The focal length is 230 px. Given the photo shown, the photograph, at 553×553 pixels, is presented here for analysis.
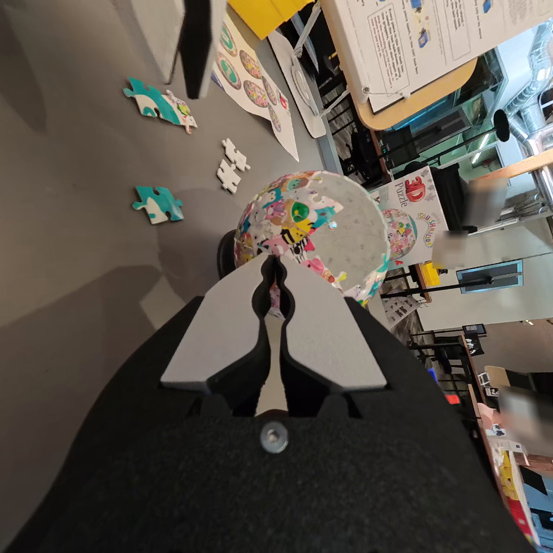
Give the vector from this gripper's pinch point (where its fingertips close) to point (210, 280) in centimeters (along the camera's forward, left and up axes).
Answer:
(5.5, 5.6, -1.4)

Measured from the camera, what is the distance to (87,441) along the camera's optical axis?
5.1 centimetres

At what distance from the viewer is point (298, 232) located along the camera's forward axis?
145 mm

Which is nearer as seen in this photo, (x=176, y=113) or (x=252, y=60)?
(x=176, y=113)

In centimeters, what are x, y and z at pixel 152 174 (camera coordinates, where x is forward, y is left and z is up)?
(17.8, 9.6, 7.8)

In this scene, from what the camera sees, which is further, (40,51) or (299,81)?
(299,81)

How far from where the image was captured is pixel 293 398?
0.23m

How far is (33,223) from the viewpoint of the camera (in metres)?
0.12

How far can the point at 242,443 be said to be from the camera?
4.8 cm

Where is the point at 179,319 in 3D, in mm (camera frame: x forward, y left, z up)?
(83, 35, -15)

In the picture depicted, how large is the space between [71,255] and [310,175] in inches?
6.04

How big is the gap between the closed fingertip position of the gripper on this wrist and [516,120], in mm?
6569

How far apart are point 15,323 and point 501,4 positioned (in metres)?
0.80

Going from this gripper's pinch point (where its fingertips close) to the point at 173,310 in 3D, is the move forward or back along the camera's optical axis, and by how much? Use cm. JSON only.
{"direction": "forward", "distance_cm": 2.1}

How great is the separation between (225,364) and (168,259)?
0.423 feet

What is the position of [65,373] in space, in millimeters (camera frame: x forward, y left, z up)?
(112, 102, -47)

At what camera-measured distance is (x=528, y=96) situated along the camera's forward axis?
3.63 metres

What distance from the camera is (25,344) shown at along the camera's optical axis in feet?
0.34

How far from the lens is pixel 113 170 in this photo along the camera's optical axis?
155mm

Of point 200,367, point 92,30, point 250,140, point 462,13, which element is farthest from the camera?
point 462,13

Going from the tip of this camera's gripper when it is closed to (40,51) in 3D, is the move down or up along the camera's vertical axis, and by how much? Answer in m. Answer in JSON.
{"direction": "up", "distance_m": 0.124}

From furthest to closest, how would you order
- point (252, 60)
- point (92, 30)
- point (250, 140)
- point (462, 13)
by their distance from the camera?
point (462, 13)
point (252, 60)
point (250, 140)
point (92, 30)

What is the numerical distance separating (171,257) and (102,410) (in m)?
0.13

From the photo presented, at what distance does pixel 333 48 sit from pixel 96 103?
5.793 ft

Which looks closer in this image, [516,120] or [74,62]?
[74,62]

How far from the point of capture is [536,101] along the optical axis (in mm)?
3855

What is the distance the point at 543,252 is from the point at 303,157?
7250 mm
